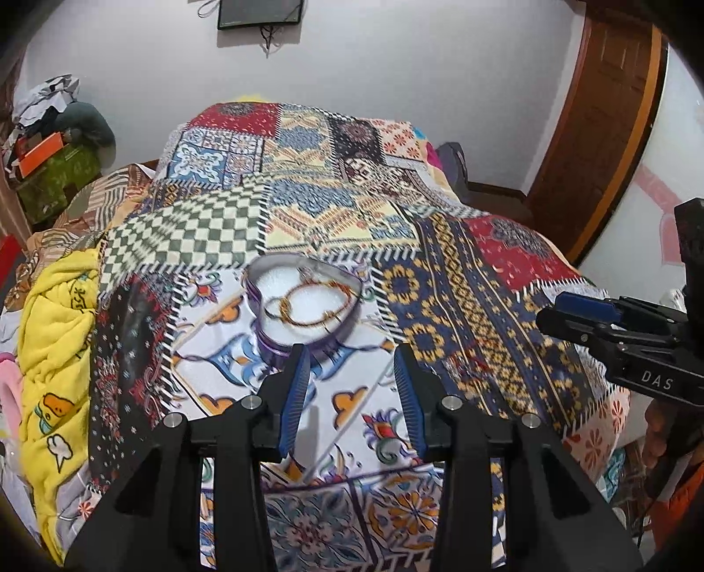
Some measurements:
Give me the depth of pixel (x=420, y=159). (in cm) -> Roughly 71.5 centimeters from the viewpoint.
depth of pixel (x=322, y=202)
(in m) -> Its depth is about 0.316 meters.
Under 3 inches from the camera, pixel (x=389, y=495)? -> nope
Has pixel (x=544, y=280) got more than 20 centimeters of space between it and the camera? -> yep
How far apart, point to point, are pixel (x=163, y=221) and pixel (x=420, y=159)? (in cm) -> It comes to 68.0 centimeters.
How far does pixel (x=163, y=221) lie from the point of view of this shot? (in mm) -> Approximately 288 millimeters.
